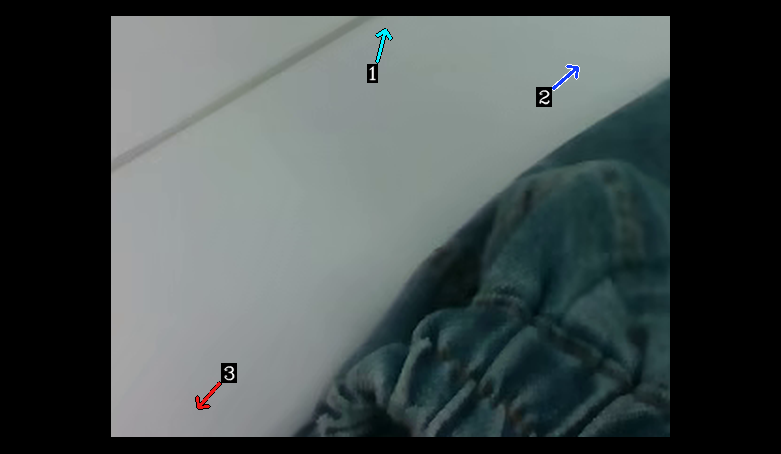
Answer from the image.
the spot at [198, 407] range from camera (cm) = 30.3
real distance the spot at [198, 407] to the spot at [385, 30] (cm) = 15.0
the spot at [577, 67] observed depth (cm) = 37.2
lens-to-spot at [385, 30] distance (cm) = 38.8
